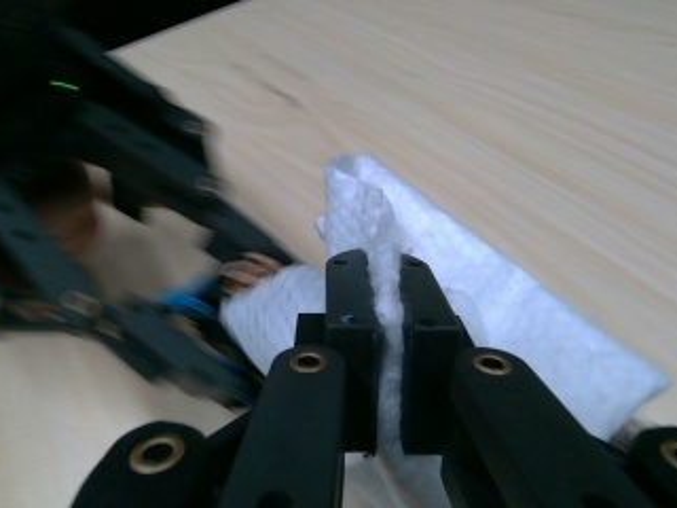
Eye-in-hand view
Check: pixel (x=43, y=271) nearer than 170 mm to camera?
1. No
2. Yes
2
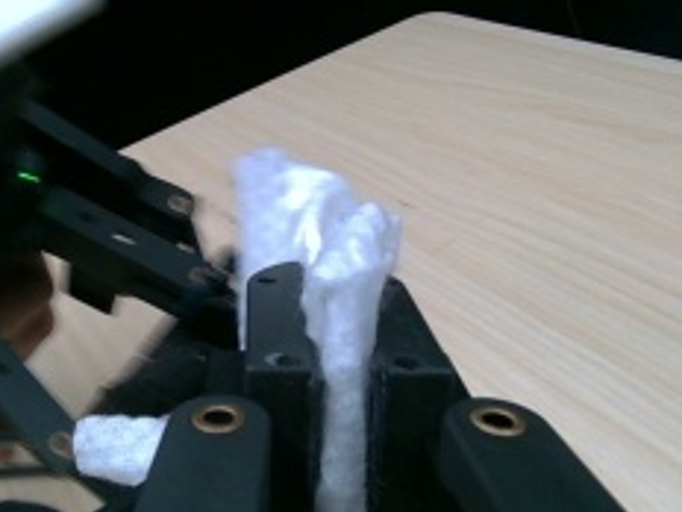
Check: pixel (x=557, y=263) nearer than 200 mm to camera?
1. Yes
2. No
2
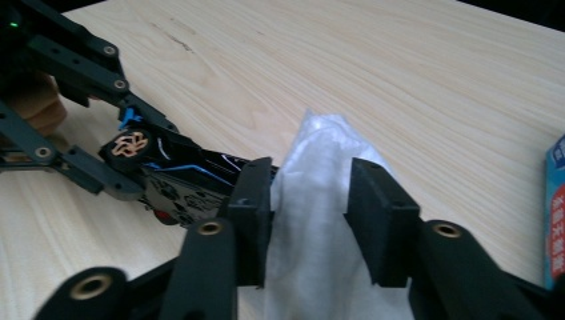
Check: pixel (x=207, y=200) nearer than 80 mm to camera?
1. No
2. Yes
1
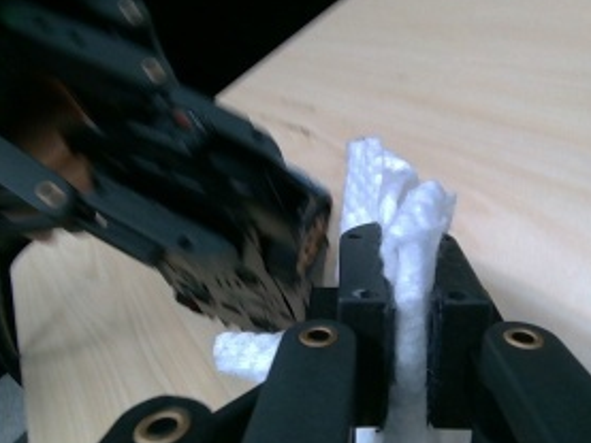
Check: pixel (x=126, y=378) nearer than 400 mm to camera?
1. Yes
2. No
1
